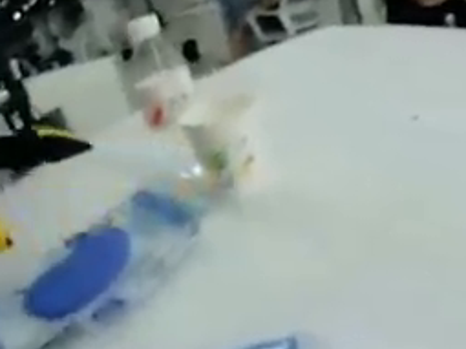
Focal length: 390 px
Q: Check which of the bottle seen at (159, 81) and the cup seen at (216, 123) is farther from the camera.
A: bottle
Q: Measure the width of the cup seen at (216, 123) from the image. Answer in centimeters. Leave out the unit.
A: 5.5
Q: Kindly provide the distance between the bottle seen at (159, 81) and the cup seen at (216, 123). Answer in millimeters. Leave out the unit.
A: 90
